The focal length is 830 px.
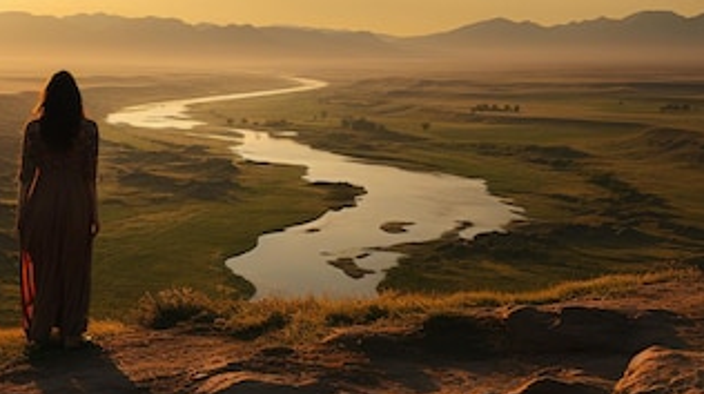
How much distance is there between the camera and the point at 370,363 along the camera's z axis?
36.0 feet

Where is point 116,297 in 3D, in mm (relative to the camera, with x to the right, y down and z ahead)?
(-9852, 4229, 34133)

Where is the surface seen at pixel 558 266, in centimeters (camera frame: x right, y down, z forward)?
(981, 325, 4265)

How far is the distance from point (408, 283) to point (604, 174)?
38745 mm

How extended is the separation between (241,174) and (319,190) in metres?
8.29

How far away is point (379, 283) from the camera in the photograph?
3697 centimetres

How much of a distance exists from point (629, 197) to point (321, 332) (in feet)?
173

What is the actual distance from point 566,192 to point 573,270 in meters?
22.4

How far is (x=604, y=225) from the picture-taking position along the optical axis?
169ft

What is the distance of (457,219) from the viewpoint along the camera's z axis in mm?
54058

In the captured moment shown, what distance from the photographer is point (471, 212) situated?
2224 inches

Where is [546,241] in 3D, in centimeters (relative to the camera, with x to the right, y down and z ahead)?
(1033, 230, 4724)

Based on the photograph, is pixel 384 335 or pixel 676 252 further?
pixel 676 252

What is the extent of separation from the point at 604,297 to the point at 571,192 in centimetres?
4978

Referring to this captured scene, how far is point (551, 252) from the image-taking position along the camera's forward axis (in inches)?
1776

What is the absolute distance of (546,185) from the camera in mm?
66758

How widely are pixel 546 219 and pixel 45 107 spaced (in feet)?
152

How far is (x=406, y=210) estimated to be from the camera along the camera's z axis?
185 feet

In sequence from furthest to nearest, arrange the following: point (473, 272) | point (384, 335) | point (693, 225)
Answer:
point (693, 225) > point (473, 272) > point (384, 335)

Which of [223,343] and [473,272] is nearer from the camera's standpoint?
[223,343]

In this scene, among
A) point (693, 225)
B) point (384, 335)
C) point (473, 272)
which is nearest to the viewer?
point (384, 335)

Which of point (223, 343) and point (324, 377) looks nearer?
point (324, 377)

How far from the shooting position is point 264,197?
5862 centimetres
